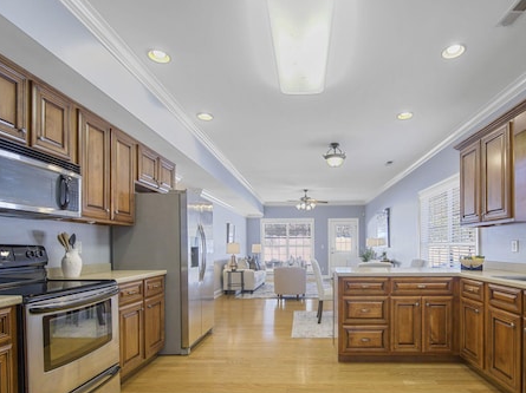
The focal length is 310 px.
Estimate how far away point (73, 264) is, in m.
2.492
